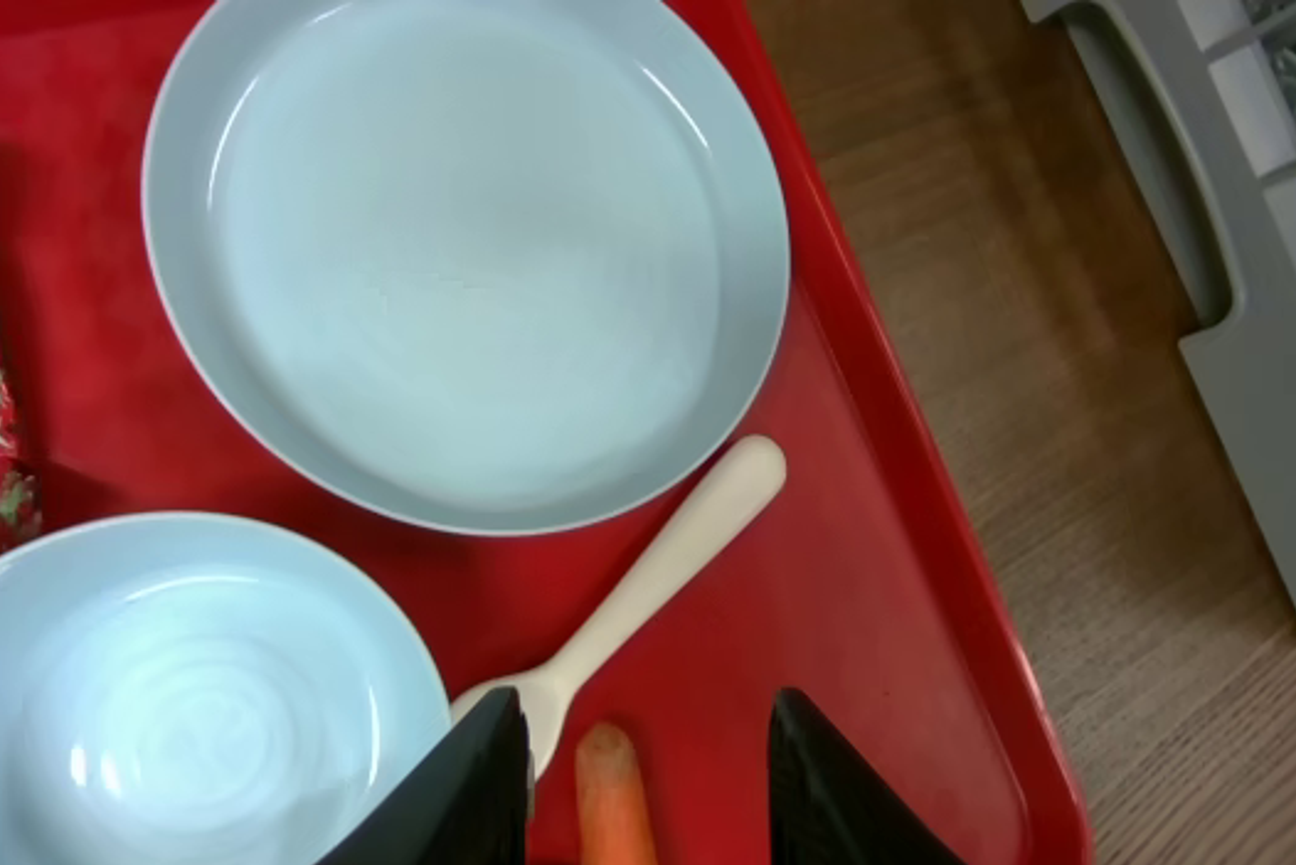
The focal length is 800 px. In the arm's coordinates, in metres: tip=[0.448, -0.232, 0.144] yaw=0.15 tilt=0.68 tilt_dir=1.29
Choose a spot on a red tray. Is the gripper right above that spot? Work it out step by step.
Red tray: pixel (841, 607)
Spot straight below the gripper: (488, 631)
Offset right in the picture ~ 0.121 m
Offset up in the picture ~ 0.006 m
Picture right, in the arm's axes = (cos(yaw), sin(yaw)) = (cos(0.15), sin(0.15)) = (0.989, 0.149)
Picture up, in the arm's axes = (-sin(yaw), cos(yaw)) = (-0.149, 0.989)
Move = offset right * picture right + offset up * picture up = 0.121 * (0.989, 0.149) + 0.006 * (-0.149, 0.989) = (0.119, 0.024) m
Target = tip + move = (0.448, -0.232) + (0.119, 0.024) = (0.567, -0.208) m
Length of the move = sqrt(0.119**2 + 0.024**2) = 0.121 m
Lined up (within 0.02 m)? 0.121 >= 0.02, so no
